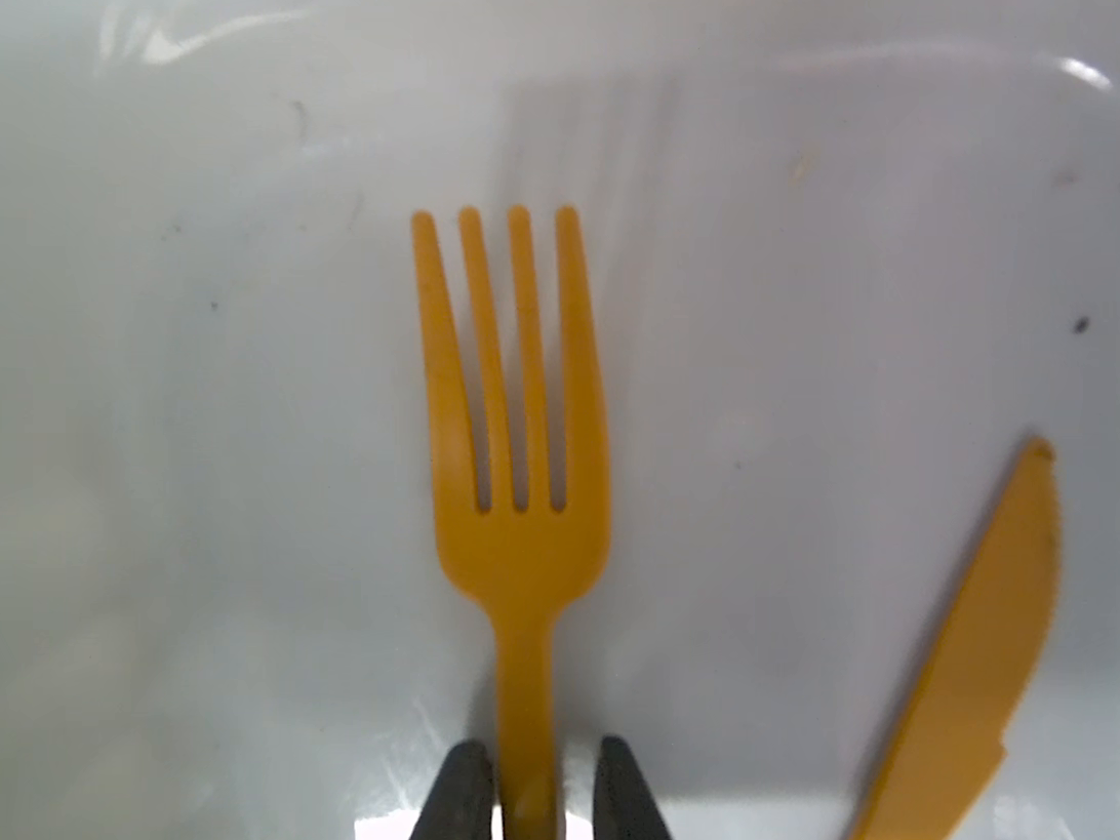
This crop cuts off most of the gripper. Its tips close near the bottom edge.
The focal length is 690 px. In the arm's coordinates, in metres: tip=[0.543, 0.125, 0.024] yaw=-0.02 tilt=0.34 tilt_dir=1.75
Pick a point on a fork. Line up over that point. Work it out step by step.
Fork: at (520, 555)
Going straight down, the gripper lands at: (532, 791)
Offset right in the image: about -0.002 m
Offset up in the image: about 0.033 m
Image right, in the arm's axes = (cos(yaw), sin(yaw)) = (cos(-0.02), sin(-0.02)) = (1.000, -0.020)
Image up, in the arm's axes = (-sin(yaw), cos(yaw)) = (0.020, 1.000)
Move = offset right * image right + offset up * image up = -0.002 * (1.000, -0.020) + 0.033 * (0.020, 1.000) = (-0.001, 0.033) m
Target = tip + move = (0.543, 0.125) + (-0.001, 0.033) = (0.542, 0.158) m
Distance to move = sqrt((-0.001)^2 + 0.033^2) = 0.033 m
Lined up already (within 0.02 m)? 0.033 >= 0.02, so no
